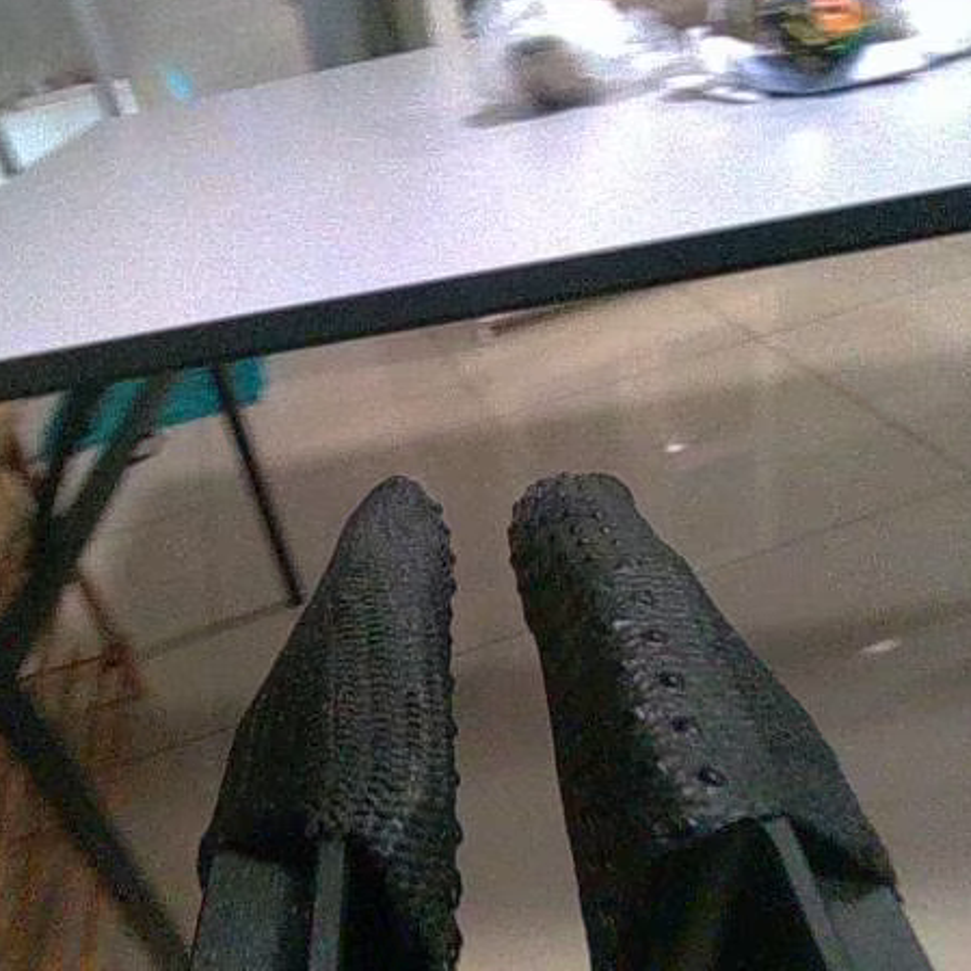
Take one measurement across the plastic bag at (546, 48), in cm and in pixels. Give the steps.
Real span ≈ 11.2 cm
Edges: (471, 18), (638, 84)
Apparent span = √((638 - 471)² + (84 - 18)²) = 180 px
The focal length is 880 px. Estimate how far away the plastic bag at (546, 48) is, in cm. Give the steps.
Distance from the camera = focal length · real span / apparent span = 880 · 11.2 / 180 = 54.8 cm
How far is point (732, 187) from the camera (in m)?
0.37
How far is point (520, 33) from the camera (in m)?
0.53
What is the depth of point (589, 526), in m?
0.08
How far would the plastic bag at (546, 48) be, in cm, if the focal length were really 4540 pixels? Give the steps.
Distance from the camera = focal length · real span / apparent span = 4540 · 11.2 / 180 = 282.5 cm
